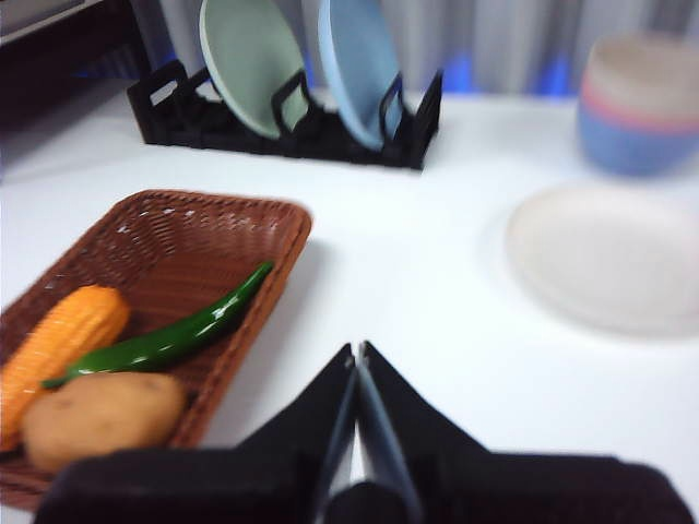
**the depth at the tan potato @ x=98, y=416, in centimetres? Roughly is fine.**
approximately 30 cm

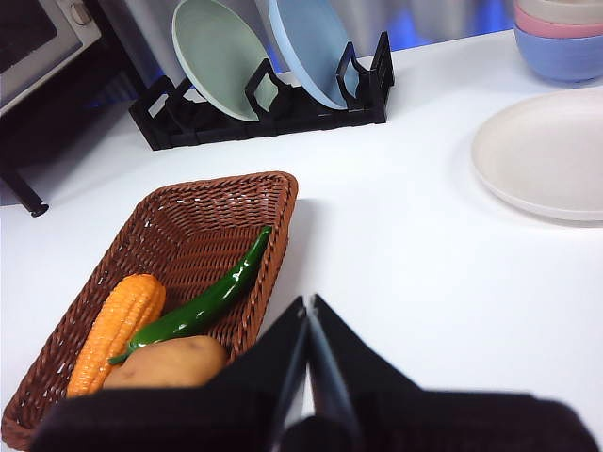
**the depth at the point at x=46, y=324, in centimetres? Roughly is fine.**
approximately 49 cm

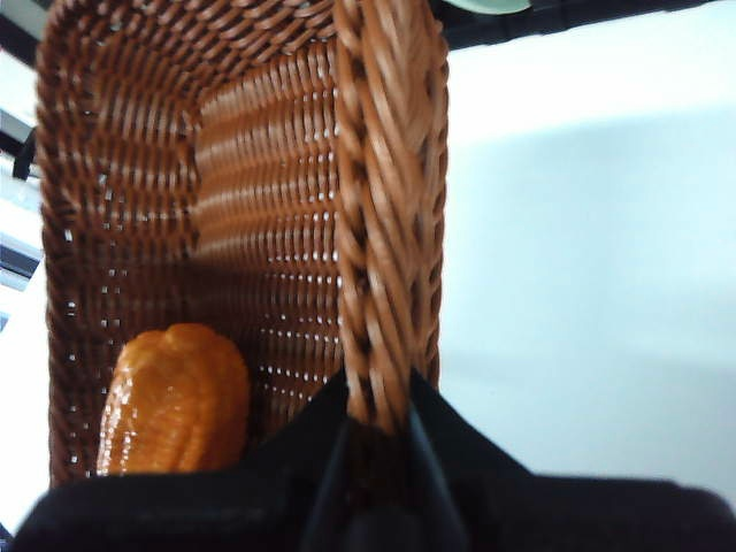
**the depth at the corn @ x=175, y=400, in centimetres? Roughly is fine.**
approximately 19 cm

